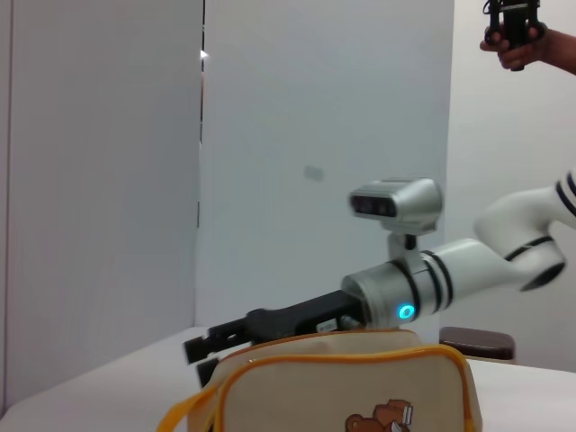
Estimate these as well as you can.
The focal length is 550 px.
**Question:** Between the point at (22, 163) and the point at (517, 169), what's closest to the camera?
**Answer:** The point at (22, 163).

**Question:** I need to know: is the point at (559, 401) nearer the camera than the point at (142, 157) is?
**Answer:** Yes.

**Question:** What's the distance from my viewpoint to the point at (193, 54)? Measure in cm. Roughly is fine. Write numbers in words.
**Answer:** Ninety centimetres.

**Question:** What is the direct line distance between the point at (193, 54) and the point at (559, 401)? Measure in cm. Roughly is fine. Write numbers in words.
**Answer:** Seventy-two centimetres.

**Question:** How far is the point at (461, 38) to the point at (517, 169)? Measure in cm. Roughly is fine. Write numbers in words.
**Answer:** Forty centimetres.

